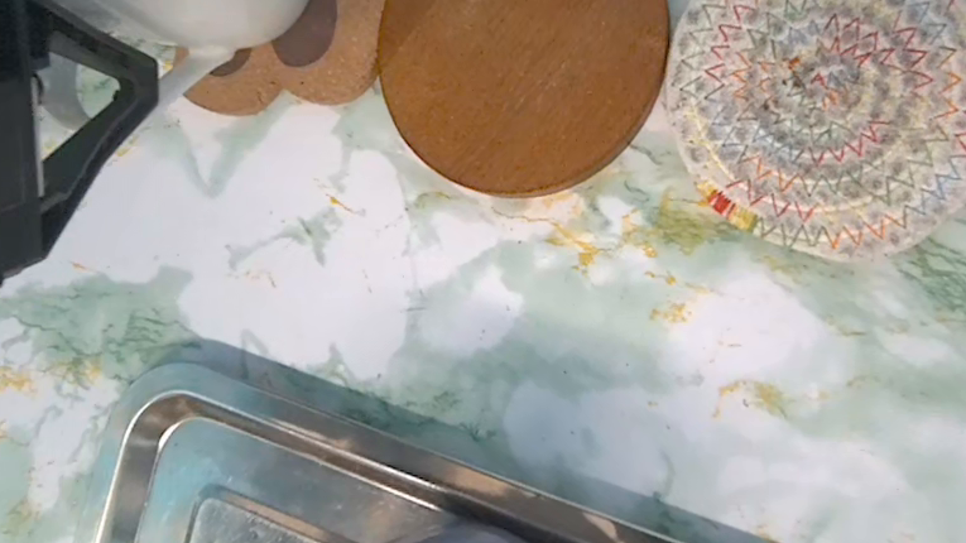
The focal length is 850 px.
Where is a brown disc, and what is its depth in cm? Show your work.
Pixel: (525, 25)
Opposite edges: (380, 39), (668, 39)
Apparent size = 668 - 380 = 288 px
Physical size ≈ 10.7 cm
Distance from the camera = focal length · physical size / apparent size = 850 · 10.7 / 288 = 31.6 cm
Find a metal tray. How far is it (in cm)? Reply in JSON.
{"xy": [256, 488], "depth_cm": 32.1}
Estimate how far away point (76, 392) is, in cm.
35.2
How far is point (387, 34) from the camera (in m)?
0.33
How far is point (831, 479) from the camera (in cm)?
26.9
